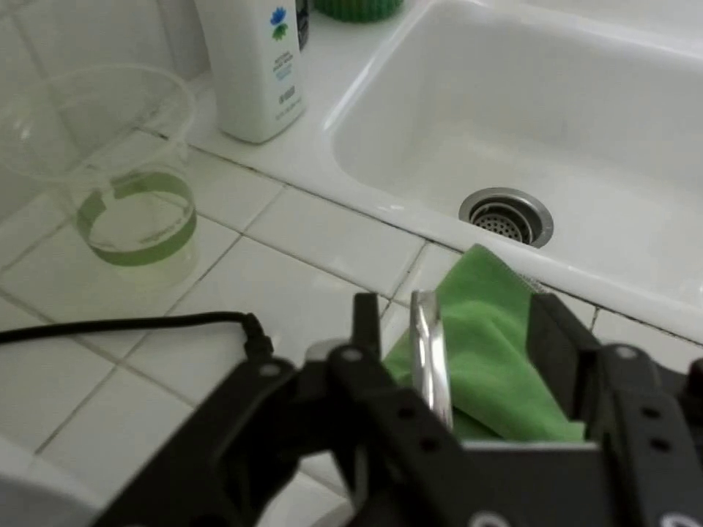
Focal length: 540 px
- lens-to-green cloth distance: 25.3 cm.
